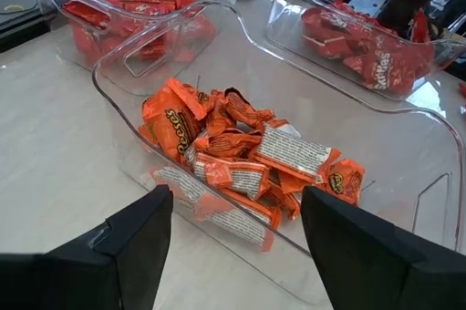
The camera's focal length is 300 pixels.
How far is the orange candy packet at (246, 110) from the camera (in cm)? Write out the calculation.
Actual size ≈ 4.5 cm
Endpoints: (225, 98), (264, 120)
Size in pixels = √((264 − 225)² + (120 − 98)²) = 45 px
Distance = focal length × actual size ÷ size in pixels = 300 × 4.5 ÷ 45 = 30.0 cm
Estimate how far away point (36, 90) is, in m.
0.320
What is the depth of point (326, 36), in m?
0.410
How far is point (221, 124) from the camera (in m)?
0.293
